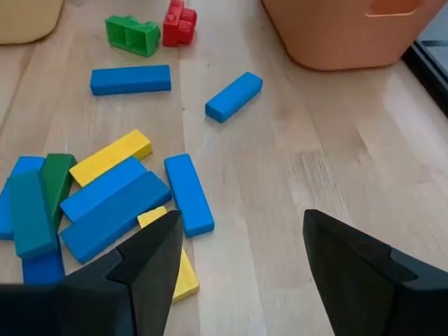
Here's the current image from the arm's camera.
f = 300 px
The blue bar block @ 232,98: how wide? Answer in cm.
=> 2.7 cm
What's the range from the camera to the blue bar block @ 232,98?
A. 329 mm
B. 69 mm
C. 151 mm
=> A.
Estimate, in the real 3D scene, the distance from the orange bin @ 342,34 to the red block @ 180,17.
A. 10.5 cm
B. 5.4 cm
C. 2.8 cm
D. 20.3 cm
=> D.
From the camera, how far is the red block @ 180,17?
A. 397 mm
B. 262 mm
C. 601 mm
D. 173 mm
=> A.
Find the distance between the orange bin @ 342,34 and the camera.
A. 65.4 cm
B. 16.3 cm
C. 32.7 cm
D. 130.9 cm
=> C.
